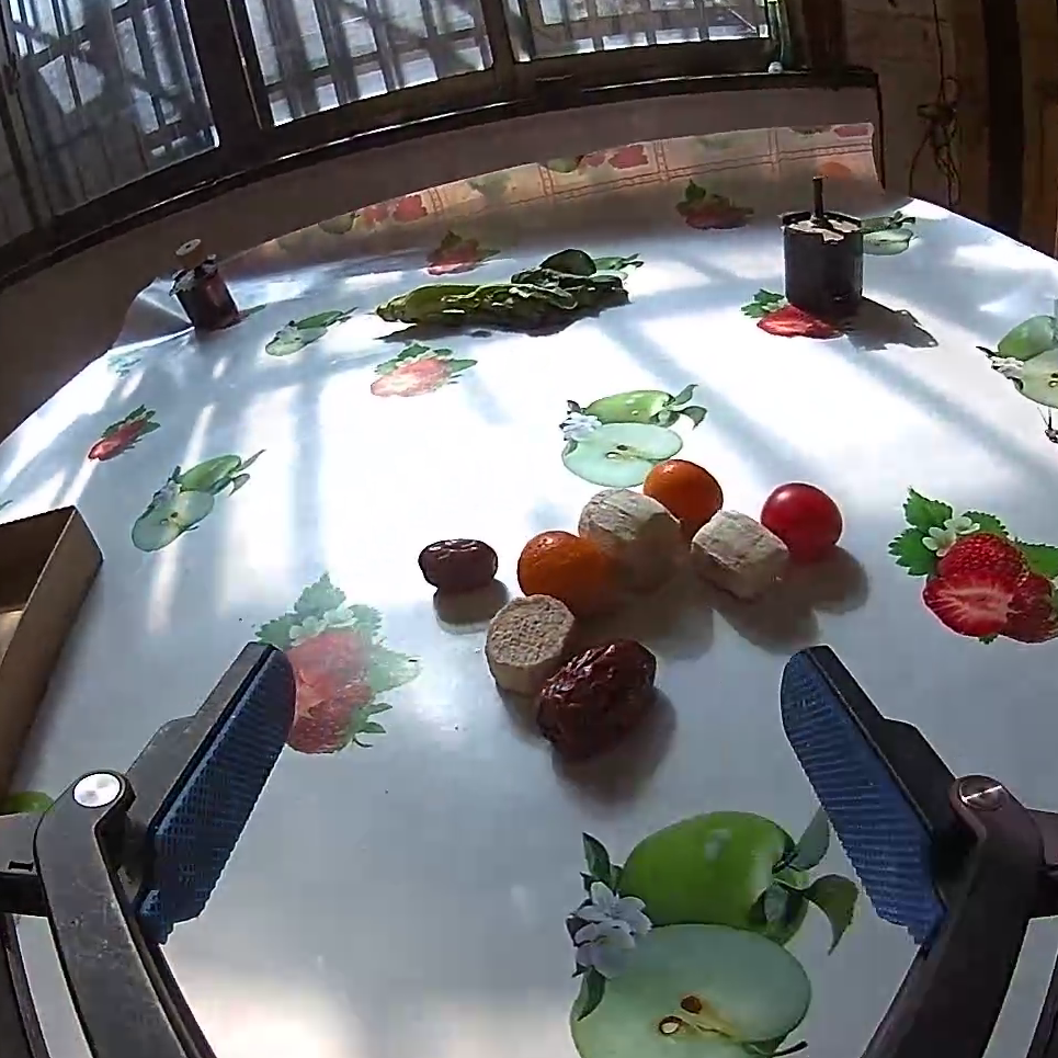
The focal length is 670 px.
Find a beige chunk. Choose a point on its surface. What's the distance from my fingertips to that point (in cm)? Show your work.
Where the fingertips would meet: at (541, 648), depth: about 12.9 cm
Beige chunk: at (738, 555), depth: about 23.0 cm
Forward = object depth - fingertip depth = 23.0 - 12.9 = 10.1 cm
Right of the fingertips: about 7.1 cm
Down from the fingertips: about -0.4 cm
Distance = sqrt(forward^2 + right^2 + down^2) = sqrt(10.1^2 + 7.1^2 + (-0.4)^2) = 12.4 cm
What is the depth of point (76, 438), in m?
0.515
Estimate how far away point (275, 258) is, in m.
0.738
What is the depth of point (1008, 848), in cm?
5.3
